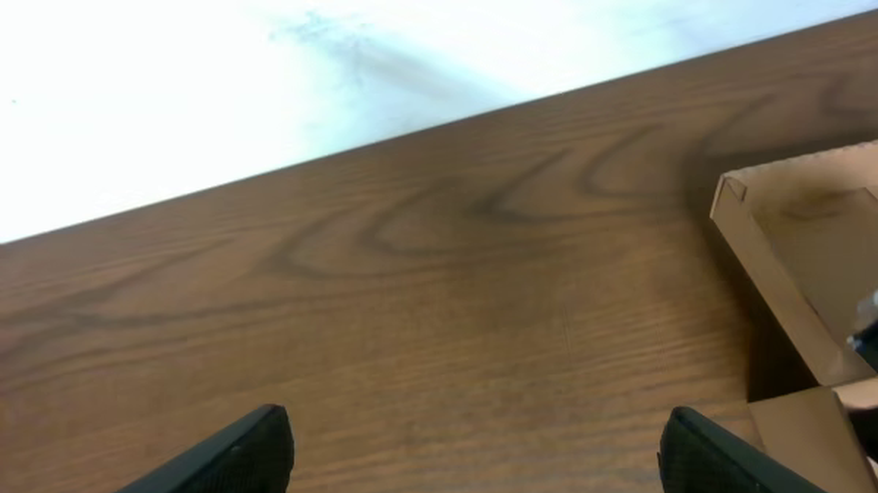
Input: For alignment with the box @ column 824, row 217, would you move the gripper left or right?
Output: Hmm, right.
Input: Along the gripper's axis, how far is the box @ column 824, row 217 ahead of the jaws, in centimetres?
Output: Approximately 23.5 centimetres.
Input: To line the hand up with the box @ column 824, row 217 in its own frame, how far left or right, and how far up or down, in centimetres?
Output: It's 24.3 centimetres right and 4.1 centimetres down in the gripper's frame.
